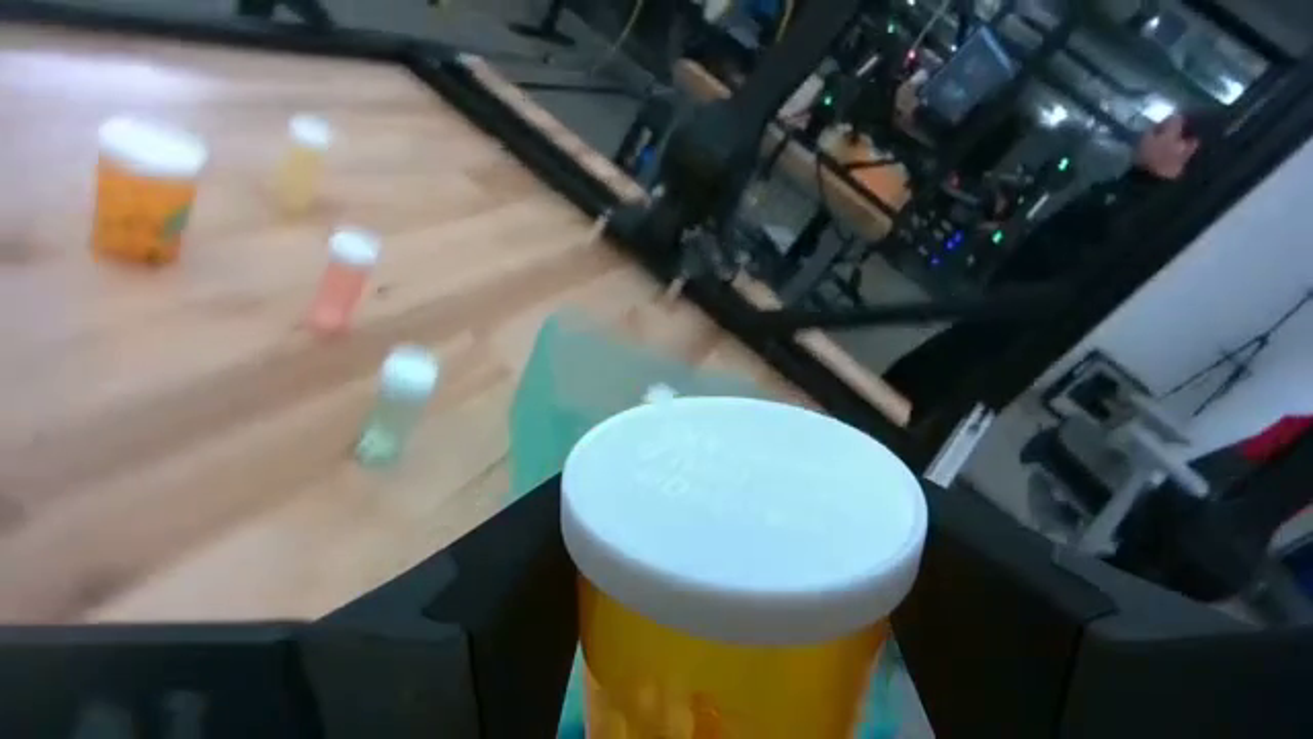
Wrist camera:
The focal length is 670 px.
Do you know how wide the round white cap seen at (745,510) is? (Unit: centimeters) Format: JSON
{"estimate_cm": 4.3}
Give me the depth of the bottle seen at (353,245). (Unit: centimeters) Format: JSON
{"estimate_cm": 37.9}
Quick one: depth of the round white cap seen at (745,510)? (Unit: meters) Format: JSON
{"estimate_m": 0.076}
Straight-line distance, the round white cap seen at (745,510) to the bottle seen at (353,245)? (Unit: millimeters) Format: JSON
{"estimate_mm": 367}
